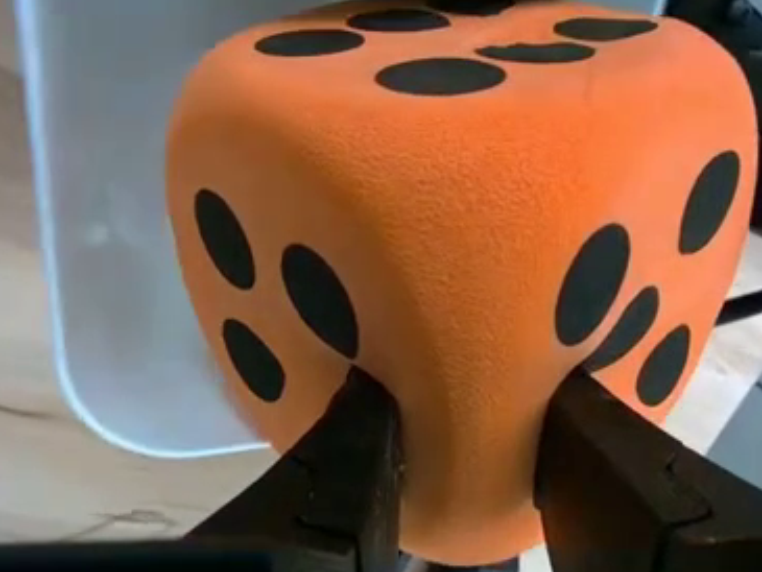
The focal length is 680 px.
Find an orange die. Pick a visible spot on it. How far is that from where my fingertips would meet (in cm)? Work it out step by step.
Where the fingertips would meet: pixel (478, 402), depth ~ 10.9 cm
Orange die: pixel (447, 228), depth ~ 7.9 cm
Ahead = object depth - fingertip depth = 7.9 - 10.9 = -3.0 cm
Right of the fingertips ~ -0.6 cm
Down from the fingertips ~ -2.5 cm
Total distance = sqrt(ahead**2 + right**2 + down**2) = sqrt((-3.0)**2 + (-0.6)**2 + (-2.5)**2) = 4.0 cm
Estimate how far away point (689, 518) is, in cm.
6.0
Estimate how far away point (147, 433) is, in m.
0.22
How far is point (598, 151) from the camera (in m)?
0.08
